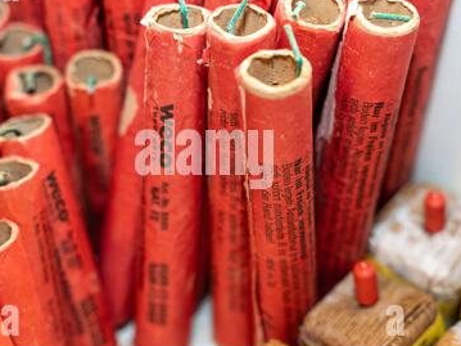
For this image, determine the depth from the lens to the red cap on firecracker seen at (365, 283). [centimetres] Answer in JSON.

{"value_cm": 32.7}

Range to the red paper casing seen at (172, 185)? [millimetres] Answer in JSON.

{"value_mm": 326}

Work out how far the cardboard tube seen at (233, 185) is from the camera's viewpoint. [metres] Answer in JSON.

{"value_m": 0.323}

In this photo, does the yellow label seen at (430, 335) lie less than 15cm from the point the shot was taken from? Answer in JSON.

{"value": false}

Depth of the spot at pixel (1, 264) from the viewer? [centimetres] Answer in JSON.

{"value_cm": 30.3}

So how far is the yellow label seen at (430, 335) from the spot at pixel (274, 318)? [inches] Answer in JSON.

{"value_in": 1.8}

